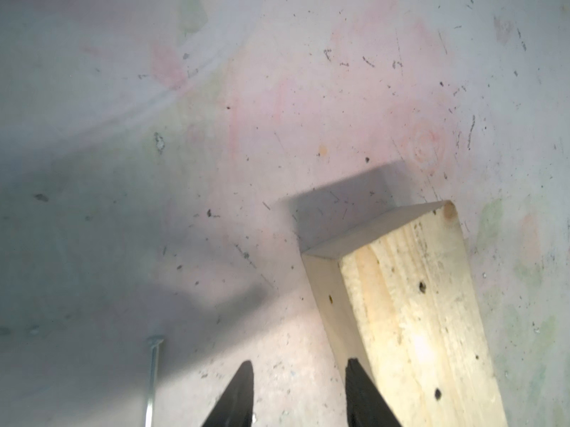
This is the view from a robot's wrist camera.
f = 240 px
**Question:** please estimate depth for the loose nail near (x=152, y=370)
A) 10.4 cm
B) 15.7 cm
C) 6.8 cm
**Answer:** A

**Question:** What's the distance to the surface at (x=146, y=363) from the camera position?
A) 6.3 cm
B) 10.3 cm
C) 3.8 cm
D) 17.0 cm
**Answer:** B

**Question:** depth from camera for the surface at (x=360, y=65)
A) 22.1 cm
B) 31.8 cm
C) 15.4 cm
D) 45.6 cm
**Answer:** C

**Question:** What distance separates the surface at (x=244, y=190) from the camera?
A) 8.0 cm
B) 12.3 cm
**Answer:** B

